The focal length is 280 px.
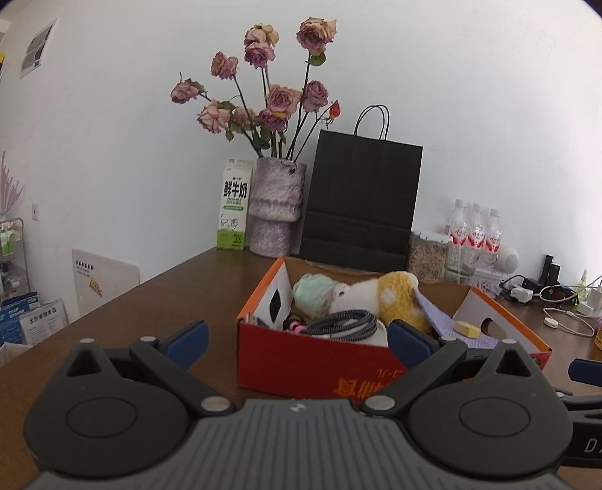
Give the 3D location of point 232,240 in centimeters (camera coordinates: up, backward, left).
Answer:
(3.0, -71.0, 17.1)

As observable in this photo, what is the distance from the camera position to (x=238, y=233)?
707 mm

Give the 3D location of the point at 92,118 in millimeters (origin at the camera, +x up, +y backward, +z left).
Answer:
(530, -799, 822)

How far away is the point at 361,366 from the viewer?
0.209 metres

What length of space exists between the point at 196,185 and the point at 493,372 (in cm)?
85.0

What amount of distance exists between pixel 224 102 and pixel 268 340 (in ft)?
1.902

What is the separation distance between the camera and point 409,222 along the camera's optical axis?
2.027 ft

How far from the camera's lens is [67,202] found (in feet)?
2.918

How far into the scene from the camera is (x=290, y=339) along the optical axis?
0.685 ft

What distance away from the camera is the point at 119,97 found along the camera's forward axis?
0.767m

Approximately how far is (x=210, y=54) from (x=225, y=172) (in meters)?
0.439

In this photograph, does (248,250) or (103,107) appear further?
(103,107)

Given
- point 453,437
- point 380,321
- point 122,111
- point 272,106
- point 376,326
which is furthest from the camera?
point 122,111

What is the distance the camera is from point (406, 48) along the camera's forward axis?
61.8 centimetres

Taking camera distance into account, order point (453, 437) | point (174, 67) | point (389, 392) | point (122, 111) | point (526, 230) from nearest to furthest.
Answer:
point (453, 437)
point (389, 392)
point (526, 230)
point (174, 67)
point (122, 111)

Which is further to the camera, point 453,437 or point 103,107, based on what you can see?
point 103,107

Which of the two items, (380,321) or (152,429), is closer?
(152,429)

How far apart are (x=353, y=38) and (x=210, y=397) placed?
893 mm

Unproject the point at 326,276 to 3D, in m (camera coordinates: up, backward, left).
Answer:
(-0.036, -0.430, -0.043)

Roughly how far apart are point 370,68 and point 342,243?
0.507 m

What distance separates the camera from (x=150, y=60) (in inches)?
28.51

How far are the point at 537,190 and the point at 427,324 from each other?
29.51 inches

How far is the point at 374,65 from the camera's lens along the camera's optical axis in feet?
2.123
